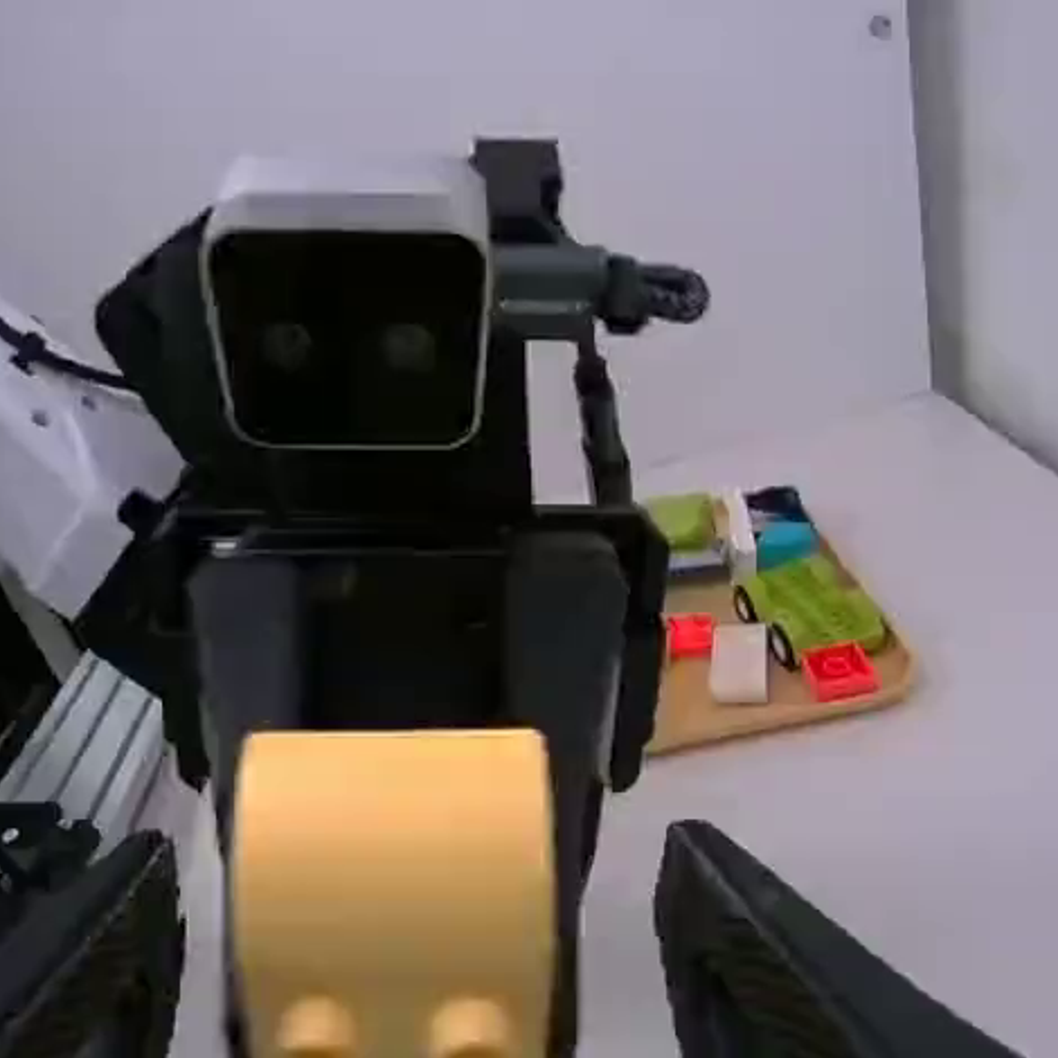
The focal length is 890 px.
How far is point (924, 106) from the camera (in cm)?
69.3
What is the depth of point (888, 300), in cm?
75.9
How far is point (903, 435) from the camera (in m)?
0.743
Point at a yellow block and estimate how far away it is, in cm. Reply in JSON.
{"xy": [392, 865], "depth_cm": 8.6}
